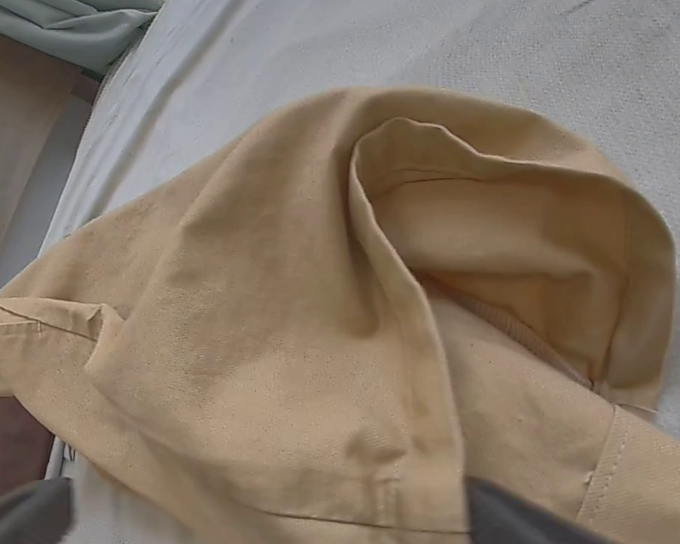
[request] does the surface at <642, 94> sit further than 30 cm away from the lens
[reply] no
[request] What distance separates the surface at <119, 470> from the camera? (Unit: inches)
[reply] ~7.5 in
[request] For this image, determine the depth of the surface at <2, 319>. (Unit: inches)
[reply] ~9.0 in
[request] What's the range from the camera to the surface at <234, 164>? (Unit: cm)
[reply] ~13.3 cm
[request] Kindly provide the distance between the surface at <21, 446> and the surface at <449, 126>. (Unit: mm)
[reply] ~509 mm
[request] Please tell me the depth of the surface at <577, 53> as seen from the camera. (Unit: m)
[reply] ~0.161 m
